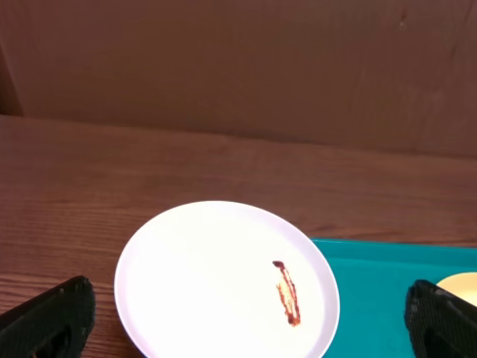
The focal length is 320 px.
### Would the horizontal pixel coordinate of the centre be larger than that of the tray at x=376, y=268?
No

### If the centre marker had to be moved to sit on the tray at x=376, y=268, should the marker go left or right?
Right

